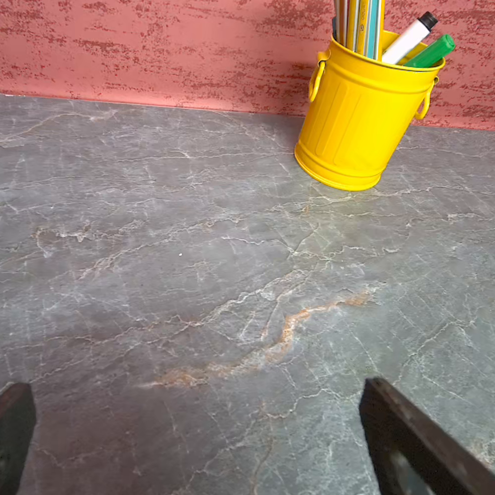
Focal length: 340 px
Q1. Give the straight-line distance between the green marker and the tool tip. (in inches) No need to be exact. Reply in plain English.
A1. Something like 13 in.

